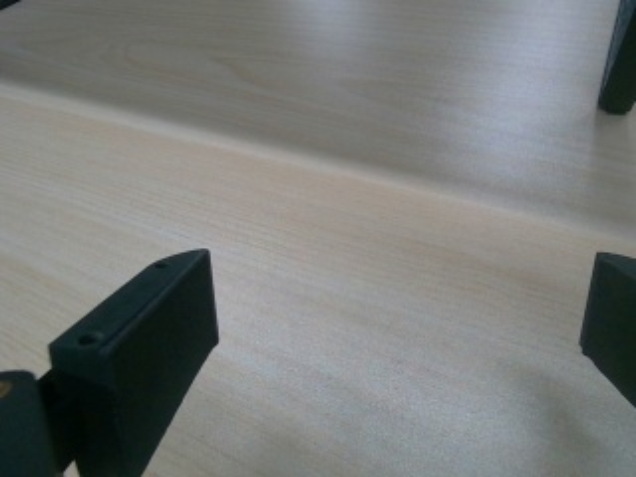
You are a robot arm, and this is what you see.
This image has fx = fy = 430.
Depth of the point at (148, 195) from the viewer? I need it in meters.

0.220 meters

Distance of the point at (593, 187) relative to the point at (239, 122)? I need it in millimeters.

184 millimeters

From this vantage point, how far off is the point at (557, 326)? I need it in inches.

5.6 inches

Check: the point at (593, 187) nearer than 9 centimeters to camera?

no

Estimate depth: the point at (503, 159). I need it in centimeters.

19.6 centimeters

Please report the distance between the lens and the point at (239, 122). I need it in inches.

9.9 inches

